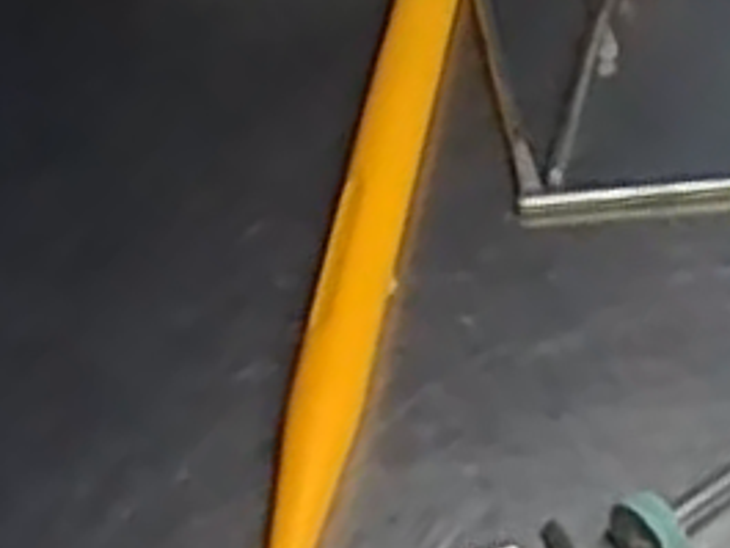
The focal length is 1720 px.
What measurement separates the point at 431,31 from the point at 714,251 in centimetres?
5.1

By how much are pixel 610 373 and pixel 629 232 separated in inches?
0.87

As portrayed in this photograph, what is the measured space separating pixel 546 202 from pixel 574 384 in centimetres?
2.7

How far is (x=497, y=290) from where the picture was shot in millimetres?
221

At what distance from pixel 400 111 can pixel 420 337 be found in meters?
0.03

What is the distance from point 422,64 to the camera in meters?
0.23

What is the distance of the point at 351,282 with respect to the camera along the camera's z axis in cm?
21.2

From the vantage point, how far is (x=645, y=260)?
22.2 centimetres

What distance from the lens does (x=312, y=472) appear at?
0.20 m

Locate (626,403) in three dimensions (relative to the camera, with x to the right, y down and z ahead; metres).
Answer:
(0.032, 0.016, 0.209)

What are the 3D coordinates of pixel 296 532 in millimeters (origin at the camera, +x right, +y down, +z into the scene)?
(-8, 29, 193)

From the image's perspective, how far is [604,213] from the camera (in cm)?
22.6

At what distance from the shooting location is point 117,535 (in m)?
0.20

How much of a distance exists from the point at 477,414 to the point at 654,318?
0.086ft

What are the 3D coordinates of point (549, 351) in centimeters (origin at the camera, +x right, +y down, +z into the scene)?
(2.3, 1.0, 21.5)

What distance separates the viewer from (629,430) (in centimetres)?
20.7

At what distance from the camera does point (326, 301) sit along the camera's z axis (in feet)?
0.69

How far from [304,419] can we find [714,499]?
1.87 inches
